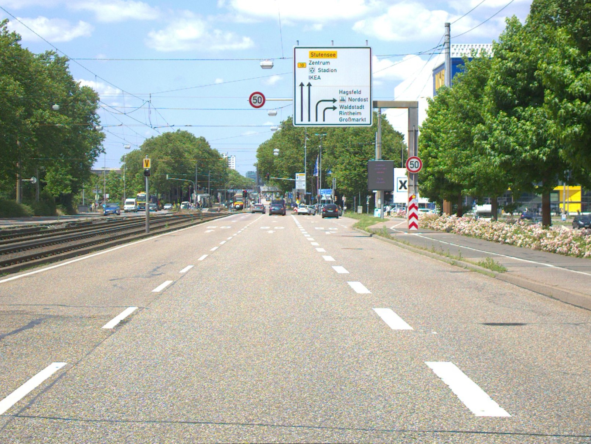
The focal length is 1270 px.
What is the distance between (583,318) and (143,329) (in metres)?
5.45

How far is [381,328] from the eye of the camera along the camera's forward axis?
14169 millimetres

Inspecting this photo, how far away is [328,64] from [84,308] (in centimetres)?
4053

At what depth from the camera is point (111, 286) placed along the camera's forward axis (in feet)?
64.7

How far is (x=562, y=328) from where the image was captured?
14.4m

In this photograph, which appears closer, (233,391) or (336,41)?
(233,391)

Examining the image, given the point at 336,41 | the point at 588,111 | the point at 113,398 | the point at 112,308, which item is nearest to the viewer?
the point at 113,398

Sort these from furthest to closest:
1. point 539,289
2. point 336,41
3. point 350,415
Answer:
point 336,41 > point 539,289 > point 350,415

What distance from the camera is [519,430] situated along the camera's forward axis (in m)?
7.98

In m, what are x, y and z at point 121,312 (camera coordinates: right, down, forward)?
(-2.12, 1.09, 15.37)

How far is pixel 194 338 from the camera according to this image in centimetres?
1288

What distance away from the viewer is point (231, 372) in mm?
10361

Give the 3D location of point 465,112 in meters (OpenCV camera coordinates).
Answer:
(7.25, -4.64, 54.17)

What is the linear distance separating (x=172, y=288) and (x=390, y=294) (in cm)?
340

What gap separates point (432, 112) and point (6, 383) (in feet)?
154

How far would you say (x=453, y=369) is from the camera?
35.2ft

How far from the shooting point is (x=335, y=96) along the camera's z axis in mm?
55770

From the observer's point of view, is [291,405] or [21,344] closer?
[291,405]

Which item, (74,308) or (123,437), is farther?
(74,308)

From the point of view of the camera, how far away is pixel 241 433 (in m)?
7.67

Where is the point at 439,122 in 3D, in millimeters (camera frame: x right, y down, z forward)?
(7482, -5133, 65740)

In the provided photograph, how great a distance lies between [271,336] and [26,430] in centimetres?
552

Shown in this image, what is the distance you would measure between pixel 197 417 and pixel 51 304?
8.72 metres
